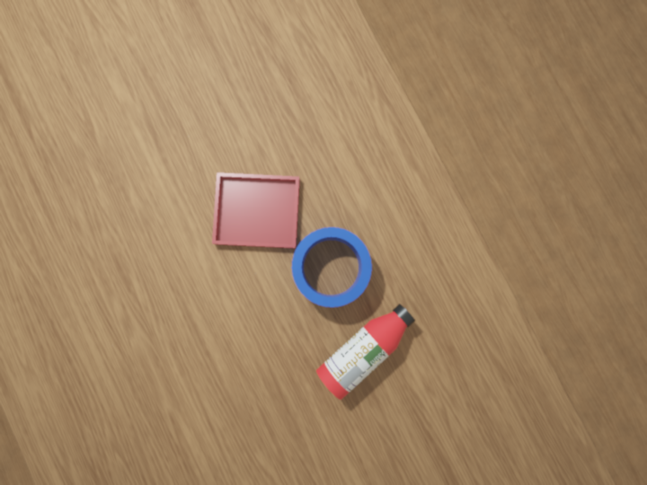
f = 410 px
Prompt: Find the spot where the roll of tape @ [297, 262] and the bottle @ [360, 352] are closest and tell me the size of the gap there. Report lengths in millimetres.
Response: approximately 36 mm

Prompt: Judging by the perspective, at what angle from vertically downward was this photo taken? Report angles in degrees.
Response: approximately 4 degrees

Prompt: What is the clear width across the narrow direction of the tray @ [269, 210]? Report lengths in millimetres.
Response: approximately 89 mm

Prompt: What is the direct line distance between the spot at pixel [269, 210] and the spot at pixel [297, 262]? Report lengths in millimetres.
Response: approximately 96 mm

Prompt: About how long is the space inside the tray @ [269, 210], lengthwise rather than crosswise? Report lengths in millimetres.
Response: approximately 104 mm

